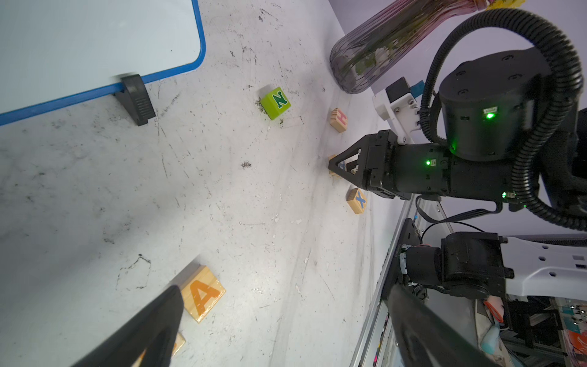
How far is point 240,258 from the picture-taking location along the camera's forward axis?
21.4 centimetres

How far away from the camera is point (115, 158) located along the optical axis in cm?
16.8

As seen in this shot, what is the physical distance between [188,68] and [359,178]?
0.764 ft

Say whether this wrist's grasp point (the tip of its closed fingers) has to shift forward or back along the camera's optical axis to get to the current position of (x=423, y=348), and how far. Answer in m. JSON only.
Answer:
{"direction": "back", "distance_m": 0.017}

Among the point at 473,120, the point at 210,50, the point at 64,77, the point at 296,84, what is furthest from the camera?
the point at 296,84

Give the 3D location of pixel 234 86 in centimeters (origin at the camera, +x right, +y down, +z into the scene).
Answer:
(-6.7, -11.0, 25.6)

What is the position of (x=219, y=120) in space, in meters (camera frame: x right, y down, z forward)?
(-0.078, -0.064, 0.234)

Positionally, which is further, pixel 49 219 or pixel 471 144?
pixel 471 144

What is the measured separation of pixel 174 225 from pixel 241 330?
0.11 m

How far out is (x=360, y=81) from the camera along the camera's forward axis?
399 millimetres

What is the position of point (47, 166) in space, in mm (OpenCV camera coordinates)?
(-169, -9, 143)

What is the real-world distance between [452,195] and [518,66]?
0.12 m

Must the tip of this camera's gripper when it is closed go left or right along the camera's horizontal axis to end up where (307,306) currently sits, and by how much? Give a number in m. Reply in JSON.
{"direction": "right", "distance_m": 0.022}

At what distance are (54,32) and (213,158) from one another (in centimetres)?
12.9

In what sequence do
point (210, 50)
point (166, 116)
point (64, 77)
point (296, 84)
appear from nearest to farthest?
point (64, 77)
point (166, 116)
point (210, 50)
point (296, 84)

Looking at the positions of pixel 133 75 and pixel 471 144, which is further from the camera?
pixel 471 144

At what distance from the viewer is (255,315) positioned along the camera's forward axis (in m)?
0.21

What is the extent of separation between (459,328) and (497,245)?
0.30 metres

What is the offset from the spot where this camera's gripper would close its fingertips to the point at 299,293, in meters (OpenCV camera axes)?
(0.013, 0.078, 0.154)

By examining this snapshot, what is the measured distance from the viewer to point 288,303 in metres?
0.24

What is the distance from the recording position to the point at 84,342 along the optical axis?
0.14m

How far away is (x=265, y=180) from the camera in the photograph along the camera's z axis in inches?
10.03

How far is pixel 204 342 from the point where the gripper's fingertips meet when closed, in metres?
0.14

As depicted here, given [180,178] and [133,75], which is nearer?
[133,75]

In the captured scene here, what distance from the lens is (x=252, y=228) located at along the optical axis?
23.0cm

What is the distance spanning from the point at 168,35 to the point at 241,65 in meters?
0.11

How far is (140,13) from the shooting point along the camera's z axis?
0.15m
